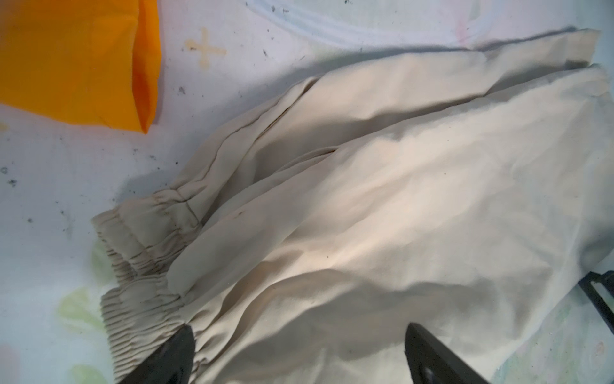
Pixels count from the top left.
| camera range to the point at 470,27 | 21.6cm |
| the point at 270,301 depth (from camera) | 14.9cm |
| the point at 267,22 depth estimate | 14.9cm |
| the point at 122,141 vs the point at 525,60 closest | the point at 122,141 |
